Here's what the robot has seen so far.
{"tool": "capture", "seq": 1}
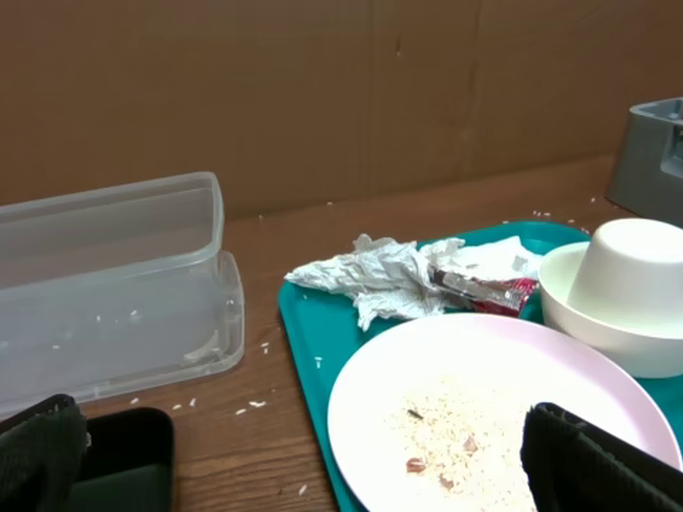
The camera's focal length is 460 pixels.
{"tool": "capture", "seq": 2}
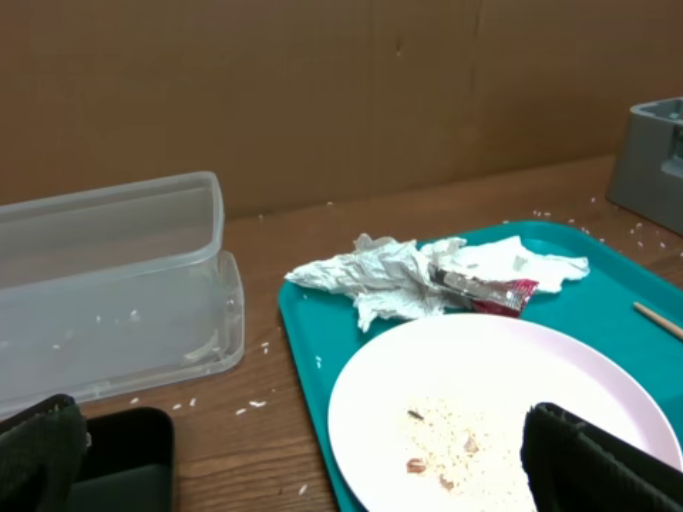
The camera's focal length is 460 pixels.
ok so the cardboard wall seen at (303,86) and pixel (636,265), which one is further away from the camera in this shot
cardboard wall seen at (303,86)
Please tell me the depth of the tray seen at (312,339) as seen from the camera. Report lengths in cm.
37.5
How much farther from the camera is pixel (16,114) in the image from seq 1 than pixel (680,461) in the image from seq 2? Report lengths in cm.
24.3
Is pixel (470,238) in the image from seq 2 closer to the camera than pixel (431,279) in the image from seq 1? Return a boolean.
false
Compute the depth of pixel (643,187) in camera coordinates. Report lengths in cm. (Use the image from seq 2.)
52.0
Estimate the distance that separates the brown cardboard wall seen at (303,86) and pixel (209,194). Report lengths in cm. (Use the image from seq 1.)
20.3
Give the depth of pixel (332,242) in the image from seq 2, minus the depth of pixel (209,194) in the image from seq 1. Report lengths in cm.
9.7
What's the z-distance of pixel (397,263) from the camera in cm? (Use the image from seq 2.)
39.8
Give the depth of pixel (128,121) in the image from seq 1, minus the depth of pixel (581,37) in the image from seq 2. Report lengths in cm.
-9.2
